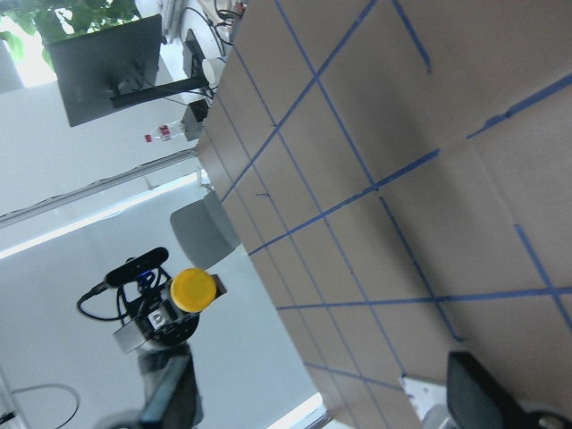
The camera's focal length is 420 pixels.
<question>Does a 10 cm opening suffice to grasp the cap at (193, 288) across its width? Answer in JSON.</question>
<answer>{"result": true}</answer>
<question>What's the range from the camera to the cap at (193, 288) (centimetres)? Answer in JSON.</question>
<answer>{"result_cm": 40.8}</answer>
